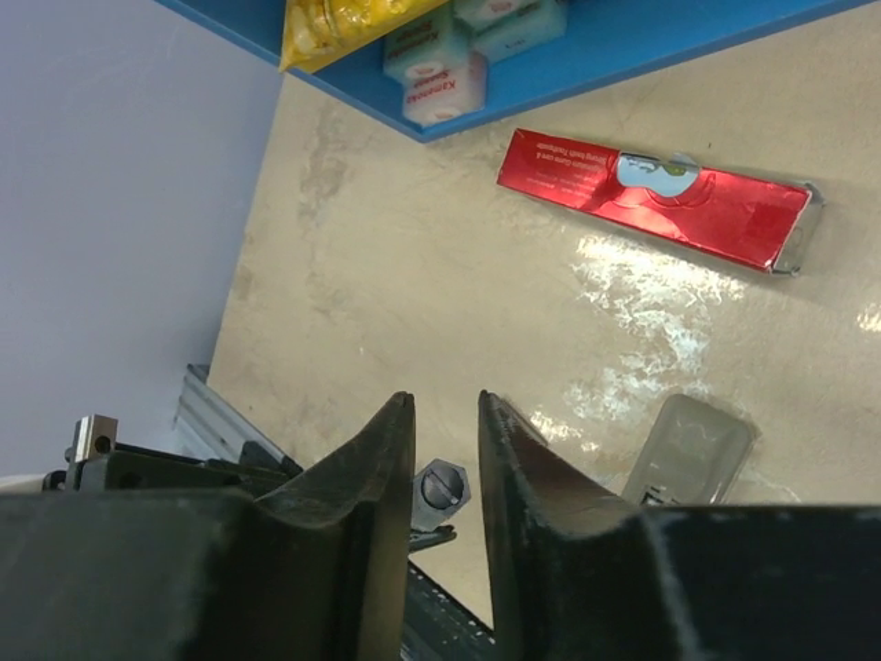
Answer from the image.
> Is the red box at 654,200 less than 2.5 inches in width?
Yes
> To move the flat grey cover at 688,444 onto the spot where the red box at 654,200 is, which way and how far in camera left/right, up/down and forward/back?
Left 1 inch, up 5 inches, forward 0 inches
